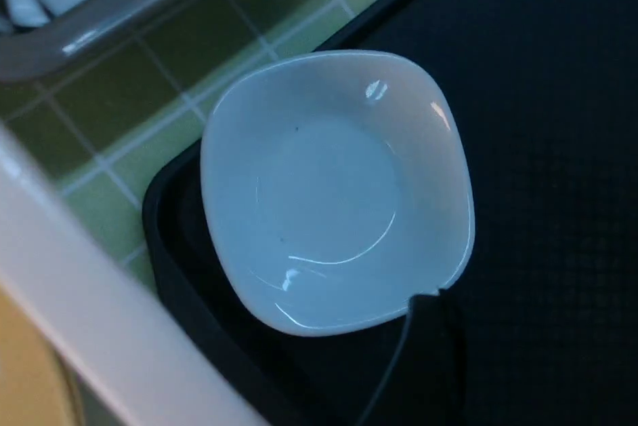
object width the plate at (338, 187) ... 0.128 meters.
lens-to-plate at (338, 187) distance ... 0.310 meters.
